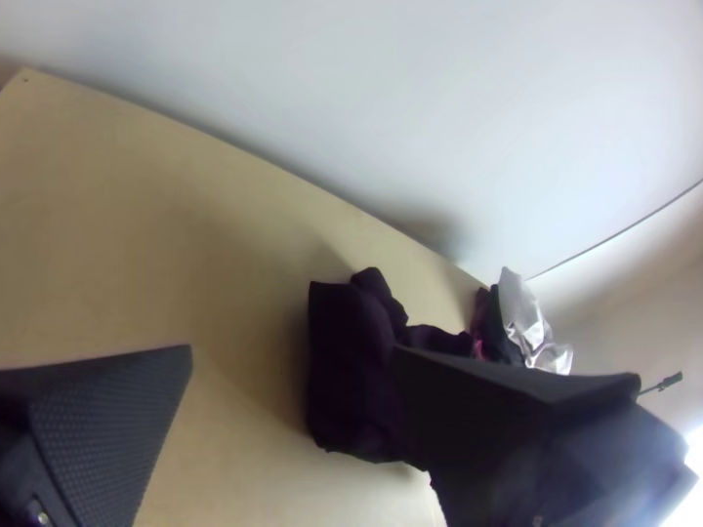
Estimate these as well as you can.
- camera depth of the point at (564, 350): 72cm
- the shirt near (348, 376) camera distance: 36cm
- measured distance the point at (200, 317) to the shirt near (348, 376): 17cm
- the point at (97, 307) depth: 25cm
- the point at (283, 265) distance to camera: 43cm
